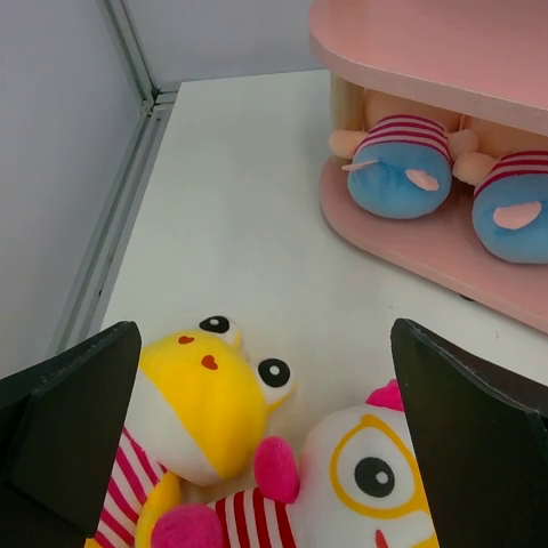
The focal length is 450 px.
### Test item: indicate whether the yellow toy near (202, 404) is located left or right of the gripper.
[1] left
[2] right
[1]

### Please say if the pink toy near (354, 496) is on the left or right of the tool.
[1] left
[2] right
[2]

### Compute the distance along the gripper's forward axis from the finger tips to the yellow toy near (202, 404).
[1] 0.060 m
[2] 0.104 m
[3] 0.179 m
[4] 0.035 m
[4]

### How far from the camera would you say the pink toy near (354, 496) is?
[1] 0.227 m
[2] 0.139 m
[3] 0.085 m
[1]

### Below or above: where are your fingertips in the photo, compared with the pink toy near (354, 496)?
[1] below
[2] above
[2]

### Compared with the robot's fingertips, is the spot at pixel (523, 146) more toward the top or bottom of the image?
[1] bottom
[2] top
[2]

